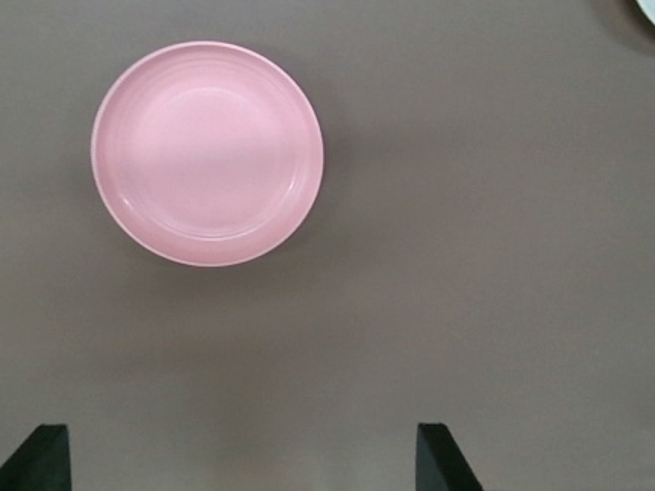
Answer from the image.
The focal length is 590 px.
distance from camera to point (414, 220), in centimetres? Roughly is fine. Looks like 57 centimetres.
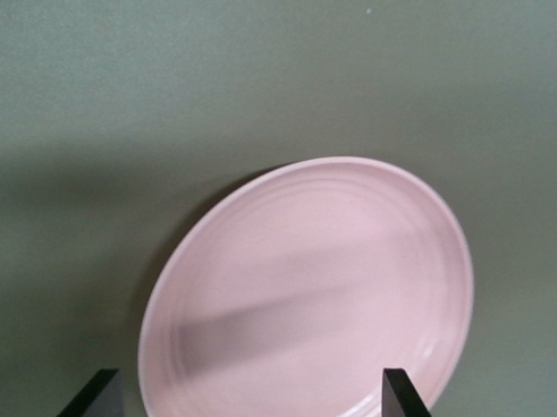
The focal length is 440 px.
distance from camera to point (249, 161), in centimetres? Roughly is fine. Looks like 22 centimetres.
